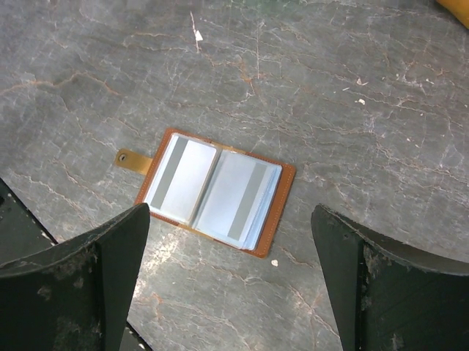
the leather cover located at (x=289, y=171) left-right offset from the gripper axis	6.4 centimetres to the right.
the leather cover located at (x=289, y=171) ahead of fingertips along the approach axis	12.0 centimetres.
